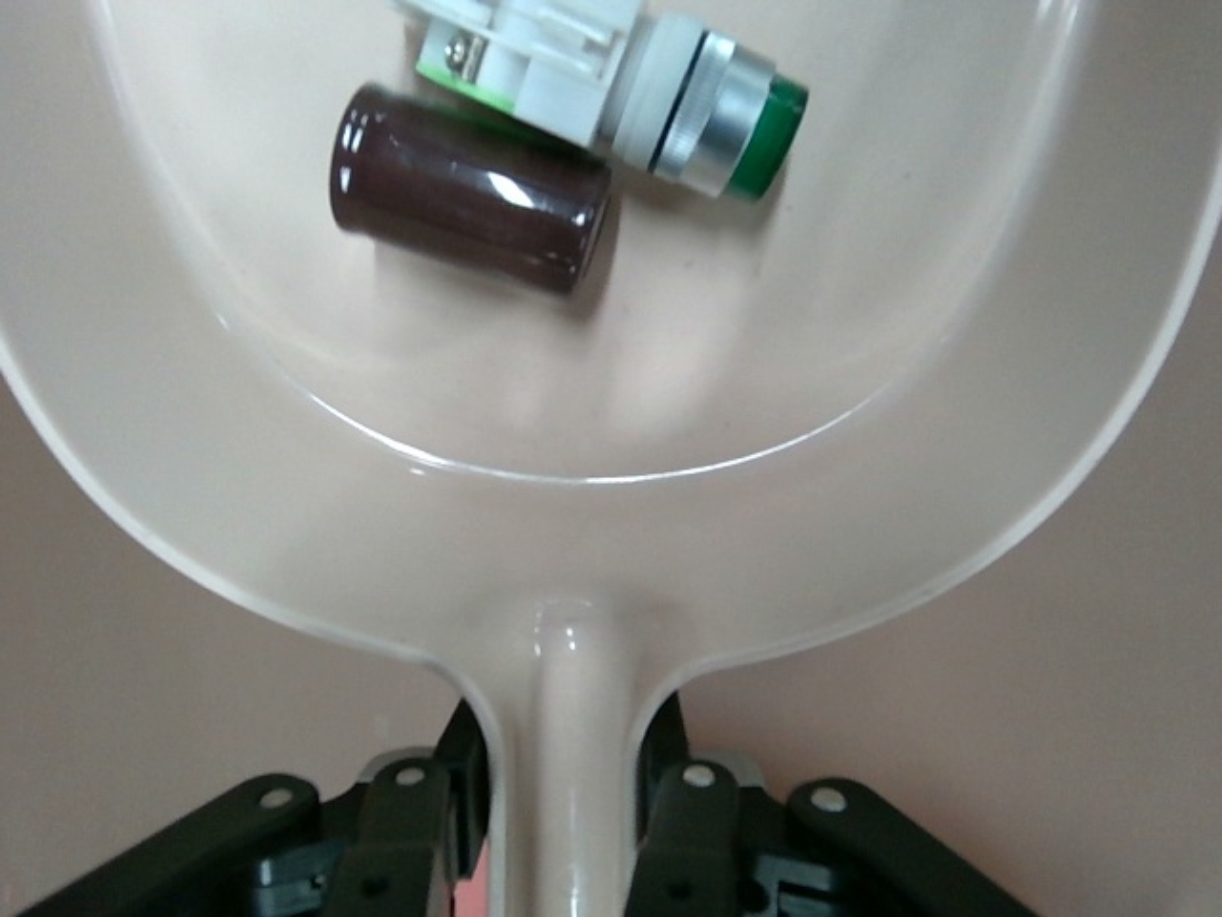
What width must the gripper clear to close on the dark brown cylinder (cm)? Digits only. 3.2
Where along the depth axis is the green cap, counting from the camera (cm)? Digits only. 16.3
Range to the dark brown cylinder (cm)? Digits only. 17.7
